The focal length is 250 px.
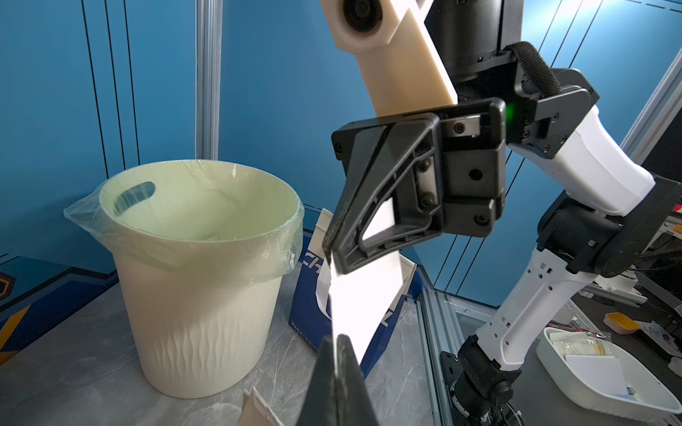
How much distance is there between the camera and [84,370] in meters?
0.411

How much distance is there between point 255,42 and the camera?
62.7 cm

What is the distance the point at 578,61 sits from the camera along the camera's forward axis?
534mm

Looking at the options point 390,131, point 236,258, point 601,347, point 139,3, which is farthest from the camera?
point 601,347

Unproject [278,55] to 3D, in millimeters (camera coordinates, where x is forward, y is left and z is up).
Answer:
(630, 159, 374)

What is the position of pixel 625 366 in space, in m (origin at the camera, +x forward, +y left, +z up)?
(0.647, -0.704, -0.356)

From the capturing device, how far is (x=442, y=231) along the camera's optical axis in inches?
6.23

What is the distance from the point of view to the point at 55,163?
0.408m

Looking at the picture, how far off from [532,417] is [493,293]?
30.1 centimetres

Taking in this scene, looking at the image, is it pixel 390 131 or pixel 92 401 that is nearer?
pixel 390 131

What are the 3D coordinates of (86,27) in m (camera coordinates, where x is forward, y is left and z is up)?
(0.398, 0.414, 0.282)

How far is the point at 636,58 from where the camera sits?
51.8cm

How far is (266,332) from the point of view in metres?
0.468

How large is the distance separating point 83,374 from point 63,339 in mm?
88

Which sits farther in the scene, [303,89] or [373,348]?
[303,89]

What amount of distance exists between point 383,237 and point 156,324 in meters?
0.355

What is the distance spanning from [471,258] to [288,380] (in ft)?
1.887

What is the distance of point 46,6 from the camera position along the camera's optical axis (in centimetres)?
34.4

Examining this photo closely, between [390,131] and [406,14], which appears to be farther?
[390,131]

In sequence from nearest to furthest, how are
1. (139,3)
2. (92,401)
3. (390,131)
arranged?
(390,131) < (92,401) < (139,3)

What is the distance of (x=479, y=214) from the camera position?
14.3 cm

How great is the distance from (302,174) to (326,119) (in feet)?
0.540

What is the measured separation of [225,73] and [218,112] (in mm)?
100
